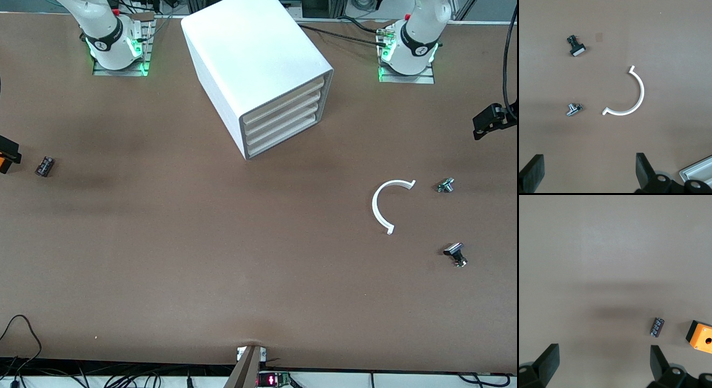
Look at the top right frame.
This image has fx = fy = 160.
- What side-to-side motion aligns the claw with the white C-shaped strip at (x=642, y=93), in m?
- right: 0.150 m
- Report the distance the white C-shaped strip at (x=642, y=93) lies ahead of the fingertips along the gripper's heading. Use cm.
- 36.9 cm
